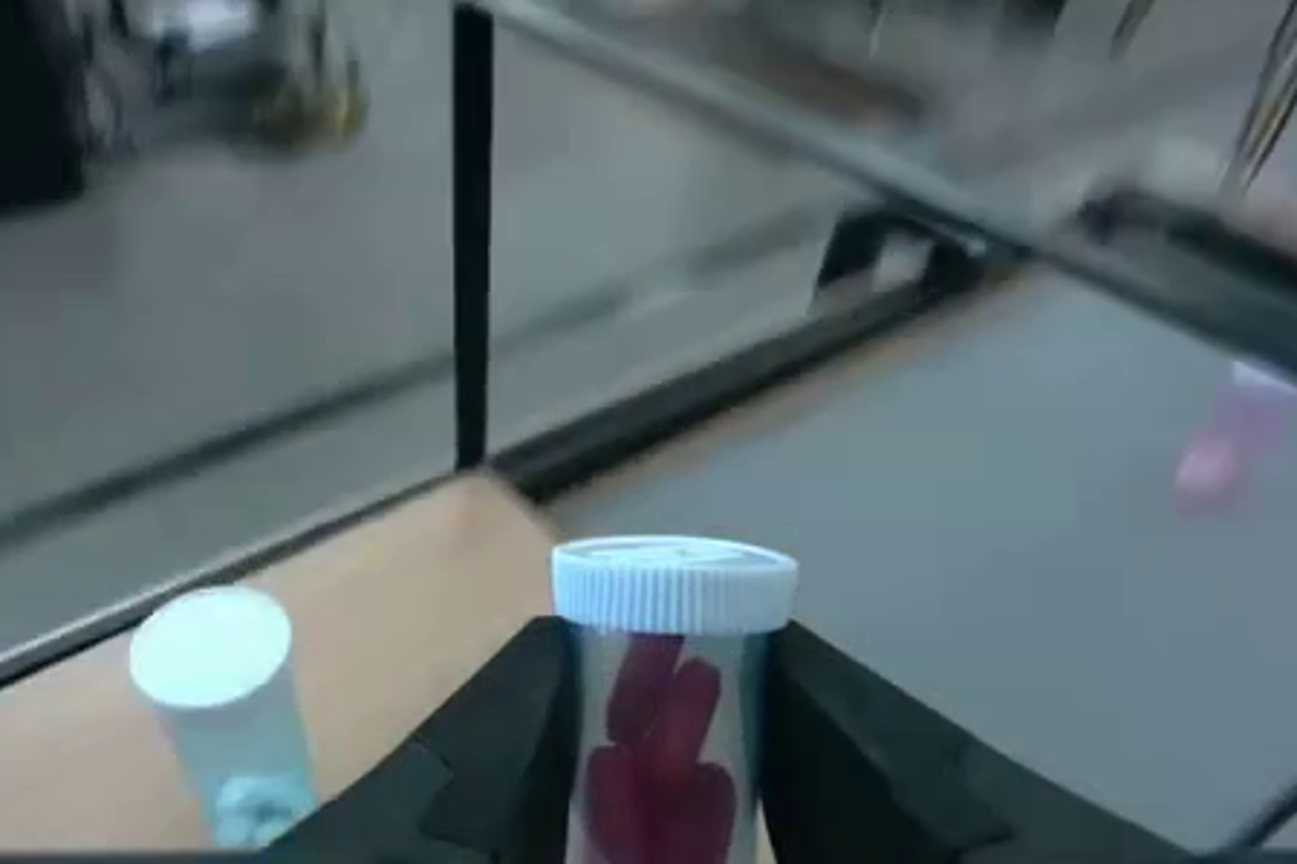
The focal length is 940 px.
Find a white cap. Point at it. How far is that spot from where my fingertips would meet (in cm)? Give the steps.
Where the fingertips would meet: at (664, 661), depth ~ 11.0 cm
White cap: at (642, 585), depth ~ 9.2 cm
Ahead = object depth - fingertip depth = 9.2 - 11.0 = -1.8 cm
Right of the fingertips ~ -0.4 cm
Down from the fingertips ~ -1.0 cm
Total distance = sqrt(ahead**2 + right**2 + down**2) = sqrt((-1.8)**2 + (-0.4)**2 + (-1.0)**2) = 2.1 cm
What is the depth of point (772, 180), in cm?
251.9
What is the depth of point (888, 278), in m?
0.47
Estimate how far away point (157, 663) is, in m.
0.15
